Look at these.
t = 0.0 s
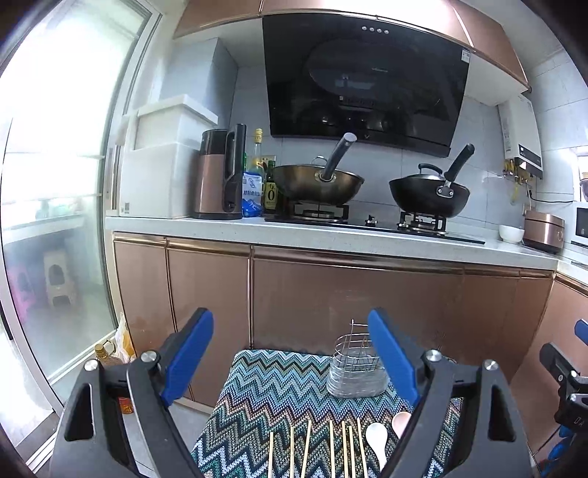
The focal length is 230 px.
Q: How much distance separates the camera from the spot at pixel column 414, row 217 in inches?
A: About 30.0 inches.
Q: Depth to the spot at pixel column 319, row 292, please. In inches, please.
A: It's about 21.1 inches away.
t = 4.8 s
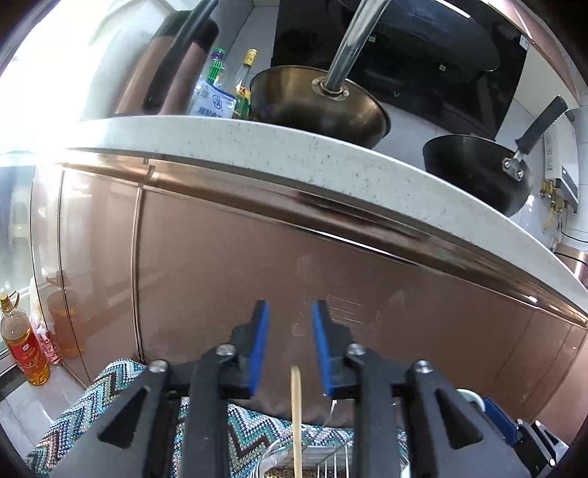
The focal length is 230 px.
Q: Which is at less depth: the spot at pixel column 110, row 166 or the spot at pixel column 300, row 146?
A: Going with the spot at pixel column 300, row 146.
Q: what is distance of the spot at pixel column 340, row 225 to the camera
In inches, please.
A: About 7.5 inches.
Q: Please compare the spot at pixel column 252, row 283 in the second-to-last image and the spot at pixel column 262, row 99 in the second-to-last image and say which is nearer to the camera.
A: That would be the spot at pixel column 252, row 283 in the second-to-last image.
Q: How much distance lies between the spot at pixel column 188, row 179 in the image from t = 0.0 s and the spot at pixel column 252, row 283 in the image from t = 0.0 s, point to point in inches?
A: Looks like 13.9 inches.
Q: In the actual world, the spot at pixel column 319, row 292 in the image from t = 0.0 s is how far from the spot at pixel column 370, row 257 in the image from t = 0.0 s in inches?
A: Roughly 5.8 inches.
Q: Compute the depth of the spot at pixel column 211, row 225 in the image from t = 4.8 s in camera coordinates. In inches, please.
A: Somewhere near 8.2 inches.
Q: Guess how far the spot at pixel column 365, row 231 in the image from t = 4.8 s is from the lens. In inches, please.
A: It's 7.5 inches away.
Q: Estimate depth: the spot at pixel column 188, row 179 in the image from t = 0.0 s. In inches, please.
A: Estimated at 23.3 inches.
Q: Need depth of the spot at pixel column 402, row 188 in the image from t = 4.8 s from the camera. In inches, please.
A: 6.7 inches from the camera.
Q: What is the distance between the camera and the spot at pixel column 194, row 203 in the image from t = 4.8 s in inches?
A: I'd say 8.1 inches.
